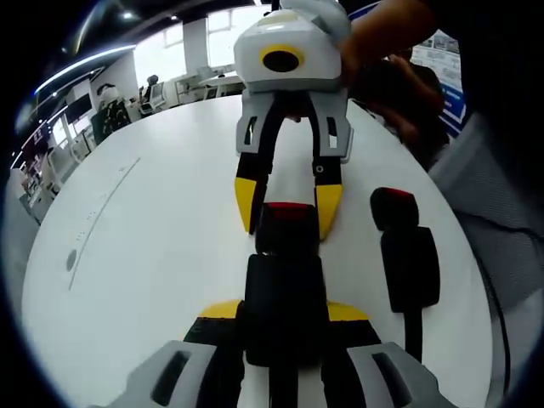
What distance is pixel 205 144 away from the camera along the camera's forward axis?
0.286 m

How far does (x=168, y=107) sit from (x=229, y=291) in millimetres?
5059

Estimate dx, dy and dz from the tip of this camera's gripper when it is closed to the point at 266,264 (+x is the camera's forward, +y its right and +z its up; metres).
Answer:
(-0.008, -0.012, 0.030)

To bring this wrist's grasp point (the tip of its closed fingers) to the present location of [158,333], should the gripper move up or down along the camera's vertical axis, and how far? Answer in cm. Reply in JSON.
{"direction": "down", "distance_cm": 3.7}

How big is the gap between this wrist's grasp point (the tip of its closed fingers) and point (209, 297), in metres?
0.061

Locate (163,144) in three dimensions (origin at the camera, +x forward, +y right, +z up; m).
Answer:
(0.312, -0.259, 0.163)

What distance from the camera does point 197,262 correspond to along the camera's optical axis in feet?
0.476

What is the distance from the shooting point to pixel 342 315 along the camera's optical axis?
8.4 centimetres

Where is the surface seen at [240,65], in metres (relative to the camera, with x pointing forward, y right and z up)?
(0.092, -0.029, 0.109)

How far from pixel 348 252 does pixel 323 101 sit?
0.433ft

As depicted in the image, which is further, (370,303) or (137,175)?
(137,175)

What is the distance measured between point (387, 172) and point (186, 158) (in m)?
0.320

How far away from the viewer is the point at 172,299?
12.1cm

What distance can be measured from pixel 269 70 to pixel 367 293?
18.7 centimetres

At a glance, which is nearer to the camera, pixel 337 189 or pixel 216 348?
pixel 216 348

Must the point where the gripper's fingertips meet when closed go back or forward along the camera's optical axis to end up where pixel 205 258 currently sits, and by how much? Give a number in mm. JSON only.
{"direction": "forward", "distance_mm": 32}

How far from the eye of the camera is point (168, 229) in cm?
16.8

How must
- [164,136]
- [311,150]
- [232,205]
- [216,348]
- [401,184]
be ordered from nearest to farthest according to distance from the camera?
1. [216,348]
2. [232,205]
3. [401,184]
4. [311,150]
5. [164,136]

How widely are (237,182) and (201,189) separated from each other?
84 millimetres

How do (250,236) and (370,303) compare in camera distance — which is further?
(250,236)

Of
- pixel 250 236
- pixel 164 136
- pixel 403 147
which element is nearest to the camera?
pixel 250 236

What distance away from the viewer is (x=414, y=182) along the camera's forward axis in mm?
223

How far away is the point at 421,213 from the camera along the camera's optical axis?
0.596 feet

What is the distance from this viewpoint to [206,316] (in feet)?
0.266

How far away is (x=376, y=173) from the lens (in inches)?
9.01

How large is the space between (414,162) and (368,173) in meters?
0.143

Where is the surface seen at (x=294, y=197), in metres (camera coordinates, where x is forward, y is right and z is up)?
(0.195, 0.015, 0.022)
